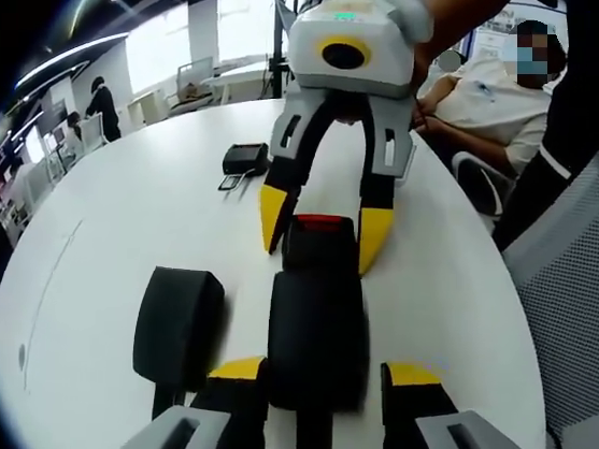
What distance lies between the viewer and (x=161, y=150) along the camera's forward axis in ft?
1.228

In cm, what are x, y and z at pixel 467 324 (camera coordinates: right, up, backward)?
(12.5, -7.2, -12.3)

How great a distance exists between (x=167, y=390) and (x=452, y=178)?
379 millimetres

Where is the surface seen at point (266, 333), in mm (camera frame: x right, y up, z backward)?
(-22, -69, -132)

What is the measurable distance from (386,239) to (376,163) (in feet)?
0.235

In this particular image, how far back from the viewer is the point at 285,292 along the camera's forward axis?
12.3 cm

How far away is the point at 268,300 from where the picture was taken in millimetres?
150

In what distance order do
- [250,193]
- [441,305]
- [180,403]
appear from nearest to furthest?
[180,403], [441,305], [250,193]

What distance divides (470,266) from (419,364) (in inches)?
4.23

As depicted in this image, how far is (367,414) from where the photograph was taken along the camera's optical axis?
3.59 inches

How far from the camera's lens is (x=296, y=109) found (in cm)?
16.1

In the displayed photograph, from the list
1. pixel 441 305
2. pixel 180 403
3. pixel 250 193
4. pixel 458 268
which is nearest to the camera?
pixel 180 403

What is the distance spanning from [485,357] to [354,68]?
221mm

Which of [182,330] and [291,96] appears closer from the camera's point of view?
[182,330]

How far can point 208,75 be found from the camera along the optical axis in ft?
6.625

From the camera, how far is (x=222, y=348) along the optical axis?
0.124 metres

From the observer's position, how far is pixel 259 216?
0.692 feet

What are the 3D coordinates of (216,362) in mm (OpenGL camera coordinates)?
(-55, -84, -117)

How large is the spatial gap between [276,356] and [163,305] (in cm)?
7.8

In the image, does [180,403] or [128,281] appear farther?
[128,281]

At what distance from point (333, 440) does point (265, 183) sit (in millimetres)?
177

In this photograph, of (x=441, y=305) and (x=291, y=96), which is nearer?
(x=441, y=305)

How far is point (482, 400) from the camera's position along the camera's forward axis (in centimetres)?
8.0
